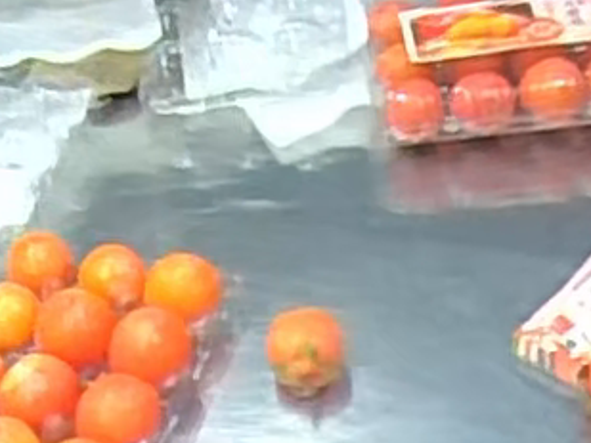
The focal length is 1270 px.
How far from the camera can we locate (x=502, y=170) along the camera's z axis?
0.86 m

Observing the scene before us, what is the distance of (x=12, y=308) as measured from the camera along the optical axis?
2.348 feet

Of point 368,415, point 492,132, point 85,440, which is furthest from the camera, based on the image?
point 492,132

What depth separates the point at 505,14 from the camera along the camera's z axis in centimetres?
87.6

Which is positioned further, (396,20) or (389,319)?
(396,20)

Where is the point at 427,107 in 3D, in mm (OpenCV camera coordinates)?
(87, -75, 840)

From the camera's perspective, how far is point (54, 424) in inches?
26.13

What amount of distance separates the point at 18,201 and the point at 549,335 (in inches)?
14.24

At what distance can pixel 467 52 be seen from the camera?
33.63 inches

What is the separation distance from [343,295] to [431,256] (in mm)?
62

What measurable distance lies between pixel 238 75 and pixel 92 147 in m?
0.12

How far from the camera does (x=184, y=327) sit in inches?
27.59

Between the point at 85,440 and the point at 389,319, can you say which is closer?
the point at 85,440

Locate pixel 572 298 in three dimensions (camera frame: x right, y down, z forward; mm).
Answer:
(164, 46, 748)

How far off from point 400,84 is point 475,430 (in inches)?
10.12

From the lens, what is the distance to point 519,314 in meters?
0.75

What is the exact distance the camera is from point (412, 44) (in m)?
0.86

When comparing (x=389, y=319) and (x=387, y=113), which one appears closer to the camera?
(x=389, y=319)

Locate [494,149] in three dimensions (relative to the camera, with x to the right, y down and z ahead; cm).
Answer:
(13.3, -4.8, 84.7)

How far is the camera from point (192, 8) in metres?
0.90

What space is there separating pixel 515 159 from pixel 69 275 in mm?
308

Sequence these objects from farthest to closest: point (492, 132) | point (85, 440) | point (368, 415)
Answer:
point (492, 132) > point (368, 415) > point (85, 440)

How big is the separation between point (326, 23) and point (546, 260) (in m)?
0.24
